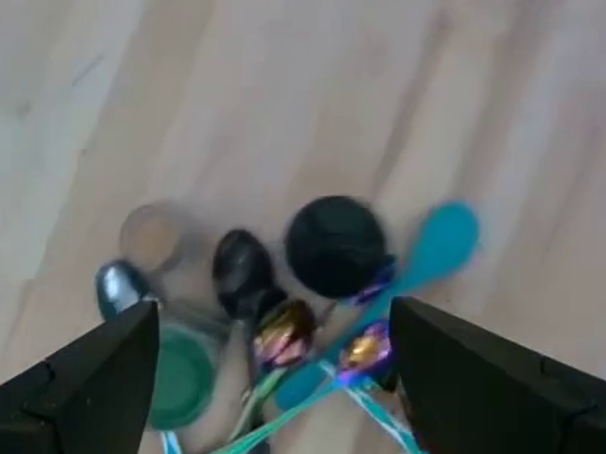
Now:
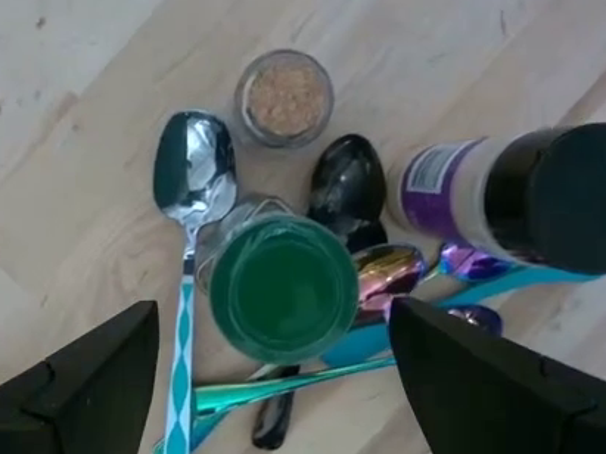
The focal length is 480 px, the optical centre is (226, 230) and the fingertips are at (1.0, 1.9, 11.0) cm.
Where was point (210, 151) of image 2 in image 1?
[125, 288]
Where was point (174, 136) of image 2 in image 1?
[100, 287]
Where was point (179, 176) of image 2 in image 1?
[112, 312]
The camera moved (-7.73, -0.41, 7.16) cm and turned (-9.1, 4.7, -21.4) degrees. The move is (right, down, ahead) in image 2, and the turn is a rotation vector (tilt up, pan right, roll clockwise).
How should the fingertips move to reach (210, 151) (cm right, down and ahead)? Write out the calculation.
Same point in image 1: (125, 288)
Lens distortion: small
With the camera's turn undone = (125, 288) rotated by (9.1, -4.7, 21.4) degrees = (84, 165)
Disparity in x = 84 − 210 = -126 px
Pixels from centre = 84 − 226 = -142 px
Depth = (focal length × move right − pixels from centre × move ahead) ÷ disparity = (480 × (-7.73) − (-142) × 7.16) ÷ (-126) = (-3710.4 − (-1016.72)) ÷ (-126) = -2693.68 ÷ (-126) = 21.4 cm
Right of the camera = (x − centre x) × depth ÷ focal length = (210 − 226) × 21.4 ÷ 480 = -0.7 cm
Down from the camera = (y − centre y) × depth ÷ focal length = (151 − 230) × 21.4 ÷ 480 = -3.5 cm
Offset = (right, down, depth) − fingertips = (-0.7, -3.5, 21.4) − (1.0, 1.9, 11.0) = (-1.7, -5.4, 10.4) cm
Between the fingers? no
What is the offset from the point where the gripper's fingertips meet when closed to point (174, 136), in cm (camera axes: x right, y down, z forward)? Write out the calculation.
Same point in image 1: (100, 287)
Lens distortion: small
With the camera's turn undone = (100, 287) rotated by (9.1, -4.7, 21.4) degrees = (59, 154)
Disparity in x = 59 − 174 = -115 px
Pixels from centre = 59 − 226 = -167 px
Depth = (focal length × move right − pixels from centre × move ahead) ÷ disparity = (480 × (-7.73) − (-167) × 7.16) ÷ (-115) = (-3710.4 − (-1195.72)) ÷ (-115) = -2514.68 ÷ (-115) = 21.9 cm
Right of the camera = (x − centre x) × depth ÷ focal length = (174 − 226) × 21.9 ÷ 480 = -2.4 cm
Down from the camera = (y − centre y) × depth ÷ focal length = (136 − 230) × 21.9 ÷ 480 = -4.3 cm
Offset = (right, down, depth) − fingertips = (-2.4, -4.3, 21.9) − (1.0, 1.9, 11.0) = (-3.4, -6.2, 10.9) cm
Between the fingers? no
